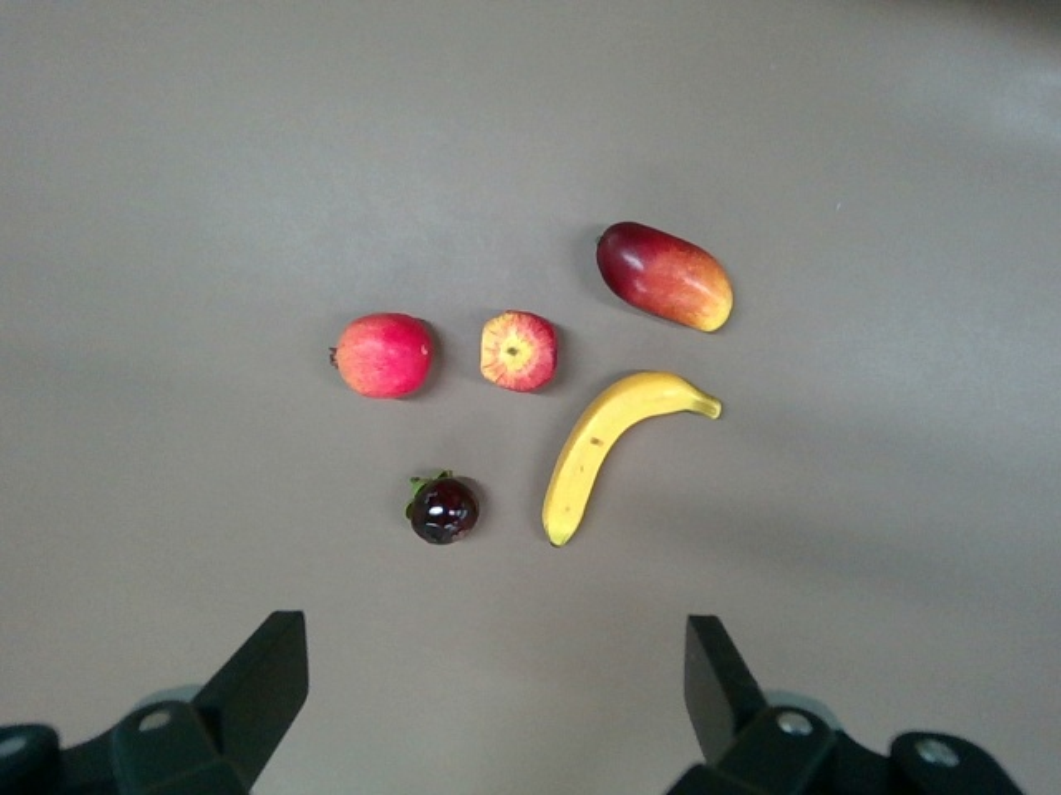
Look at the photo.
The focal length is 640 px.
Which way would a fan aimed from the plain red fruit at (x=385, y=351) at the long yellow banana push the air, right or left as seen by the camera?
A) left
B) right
B) right
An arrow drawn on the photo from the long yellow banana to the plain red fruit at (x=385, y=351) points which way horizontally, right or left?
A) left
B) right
A) left
